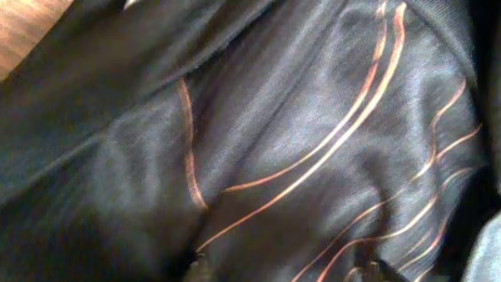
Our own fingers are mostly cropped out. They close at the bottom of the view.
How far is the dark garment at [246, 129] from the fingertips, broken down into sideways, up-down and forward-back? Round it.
left: 0.01 m, then up: 0.03 m, then forward: 0.01 m

